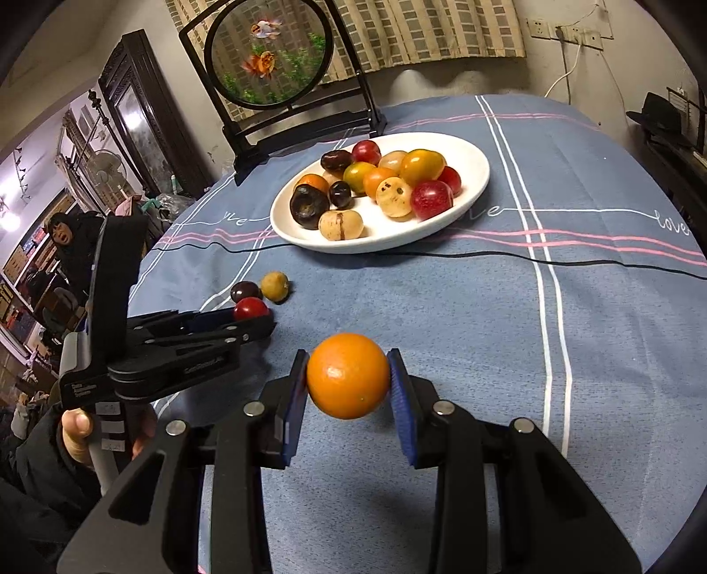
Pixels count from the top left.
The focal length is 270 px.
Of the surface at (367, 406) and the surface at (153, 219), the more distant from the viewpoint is the surface at (153, 219).
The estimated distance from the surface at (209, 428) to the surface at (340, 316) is 14.7 centimetres.
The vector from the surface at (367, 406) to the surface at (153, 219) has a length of 245.6 centimetres.
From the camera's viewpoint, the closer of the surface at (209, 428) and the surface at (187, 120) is the surface at (209, 428).
